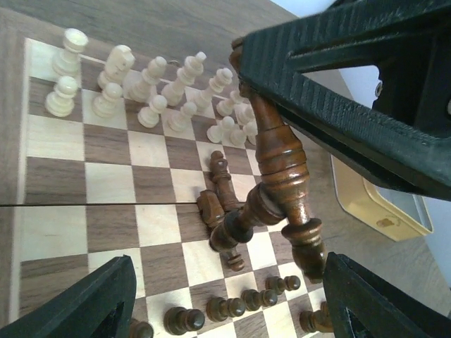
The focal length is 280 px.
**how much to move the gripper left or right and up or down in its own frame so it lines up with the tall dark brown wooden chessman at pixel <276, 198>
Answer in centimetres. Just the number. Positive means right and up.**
[1.6, 2.2]

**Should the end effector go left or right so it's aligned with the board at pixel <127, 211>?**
left

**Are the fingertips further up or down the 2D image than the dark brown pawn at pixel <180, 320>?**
up

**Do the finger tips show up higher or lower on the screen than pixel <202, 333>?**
higher

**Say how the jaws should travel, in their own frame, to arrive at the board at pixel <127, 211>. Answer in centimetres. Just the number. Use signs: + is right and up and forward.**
[-6.6, -2.8, 8.0]

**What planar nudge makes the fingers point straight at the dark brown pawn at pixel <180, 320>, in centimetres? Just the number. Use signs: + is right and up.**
[-2.8, -7.2]

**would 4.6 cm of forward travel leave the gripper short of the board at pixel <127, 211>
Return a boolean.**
true

